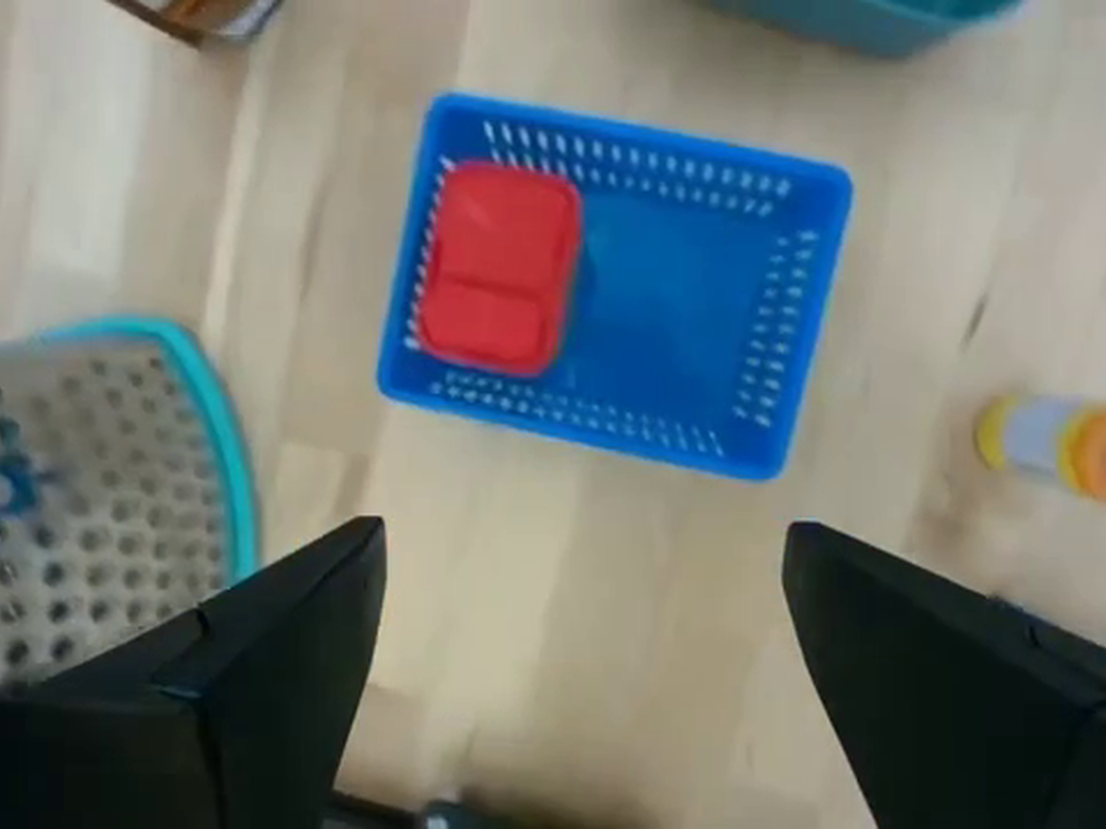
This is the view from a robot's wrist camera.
[request] From this photo, how wide is the red-lidded container?
[reply] Around 48 mm across.
[request] Q: distance between the red-lidded container at (510, 217) and the blue slotted plastic tray at (715, 217)?
[reply] I get 113 mm.
[request] camera to the red-lidded container distance pls
[reply] Its depth is about 243 mm.
